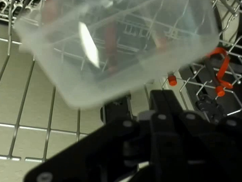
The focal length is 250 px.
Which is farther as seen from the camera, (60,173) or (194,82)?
(194,82)

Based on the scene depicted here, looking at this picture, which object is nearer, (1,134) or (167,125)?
(167,125)

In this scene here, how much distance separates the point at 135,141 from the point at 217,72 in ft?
0.960

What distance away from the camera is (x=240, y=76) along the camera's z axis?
459 millimetres

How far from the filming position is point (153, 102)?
0.153m

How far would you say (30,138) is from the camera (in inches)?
18.55

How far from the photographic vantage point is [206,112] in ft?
1.561

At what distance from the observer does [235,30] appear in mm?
429

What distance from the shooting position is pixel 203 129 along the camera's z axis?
4.63 inches

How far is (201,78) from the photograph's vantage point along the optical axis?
42.5 centimetres

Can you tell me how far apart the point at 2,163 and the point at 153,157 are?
15.90 inches

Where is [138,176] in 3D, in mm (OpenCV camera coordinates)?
(6, 31, 91)

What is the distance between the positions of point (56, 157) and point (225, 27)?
1.353ft

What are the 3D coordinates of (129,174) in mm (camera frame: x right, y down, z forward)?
(4, 41, 123)

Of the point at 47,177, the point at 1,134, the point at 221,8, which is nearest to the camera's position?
the point at 47,177

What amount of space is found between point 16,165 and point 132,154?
369 millimetres

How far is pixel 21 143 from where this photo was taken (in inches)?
18.12

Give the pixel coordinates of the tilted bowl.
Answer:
(119, 38)
